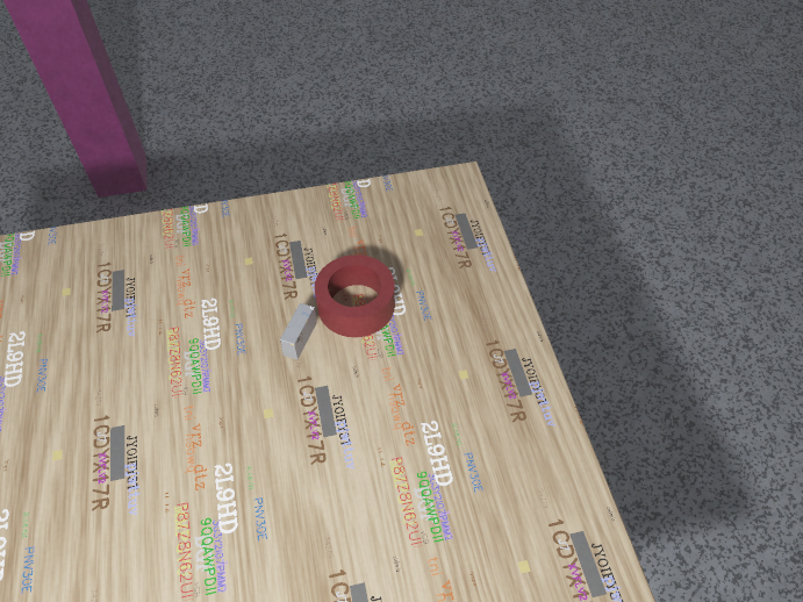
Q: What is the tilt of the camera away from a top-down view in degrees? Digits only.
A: 37
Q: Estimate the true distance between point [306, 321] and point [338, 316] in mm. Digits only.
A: 46
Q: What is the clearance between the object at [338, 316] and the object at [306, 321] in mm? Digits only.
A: 8
